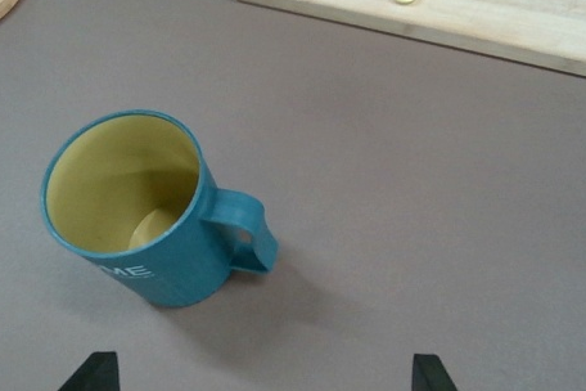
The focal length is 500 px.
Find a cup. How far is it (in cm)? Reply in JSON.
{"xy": [134, 202], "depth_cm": 31.2}
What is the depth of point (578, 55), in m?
0.34
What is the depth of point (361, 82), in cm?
37.4
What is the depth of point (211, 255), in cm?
26.8
